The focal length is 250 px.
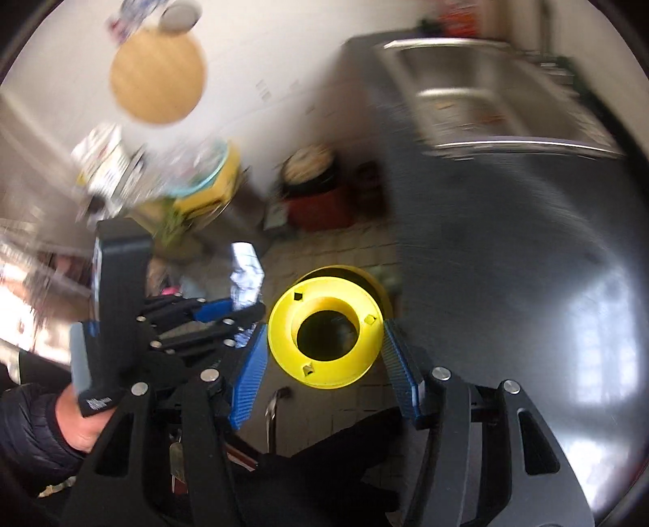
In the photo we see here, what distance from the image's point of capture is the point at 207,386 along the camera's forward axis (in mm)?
67

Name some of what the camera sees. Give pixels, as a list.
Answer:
- yellow spool (324,334)

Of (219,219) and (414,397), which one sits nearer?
(414,397)

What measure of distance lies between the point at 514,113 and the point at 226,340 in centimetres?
73.9

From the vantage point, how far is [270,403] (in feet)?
2.938

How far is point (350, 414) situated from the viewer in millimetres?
835

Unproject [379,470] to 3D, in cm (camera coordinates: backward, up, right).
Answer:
(-66.3, -74.7, 19.4)

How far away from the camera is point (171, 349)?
0.139 metres

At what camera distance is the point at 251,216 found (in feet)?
3.704

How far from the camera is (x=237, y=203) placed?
102.0 cm

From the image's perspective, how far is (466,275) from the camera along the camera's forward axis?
195 mm

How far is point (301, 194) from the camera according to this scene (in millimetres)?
994

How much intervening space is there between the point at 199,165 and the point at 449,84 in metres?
0.907

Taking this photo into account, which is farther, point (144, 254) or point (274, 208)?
point (274, 208)

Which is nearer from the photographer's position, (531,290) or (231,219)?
(531,290)

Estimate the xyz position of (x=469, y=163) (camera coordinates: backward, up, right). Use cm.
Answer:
(-23.7, 12.0, 16.6)

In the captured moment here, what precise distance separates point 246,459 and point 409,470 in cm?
45.9

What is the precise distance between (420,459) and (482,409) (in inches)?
5.55
